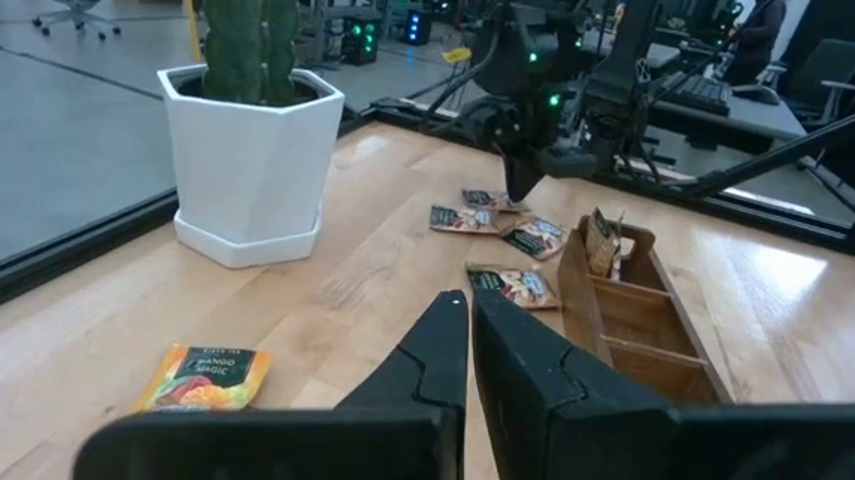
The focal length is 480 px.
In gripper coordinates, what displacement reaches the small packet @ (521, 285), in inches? Right: 3.1 in, then down: 5.9 in, then forward: 11.3 in.
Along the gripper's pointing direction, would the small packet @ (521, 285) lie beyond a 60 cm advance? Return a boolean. False
